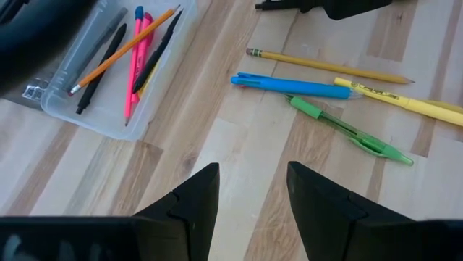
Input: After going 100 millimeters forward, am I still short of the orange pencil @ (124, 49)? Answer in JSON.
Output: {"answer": true}
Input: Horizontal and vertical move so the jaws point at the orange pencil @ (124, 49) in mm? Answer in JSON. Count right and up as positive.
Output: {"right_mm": -157, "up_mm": 53}
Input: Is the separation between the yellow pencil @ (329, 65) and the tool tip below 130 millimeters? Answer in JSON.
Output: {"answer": false}
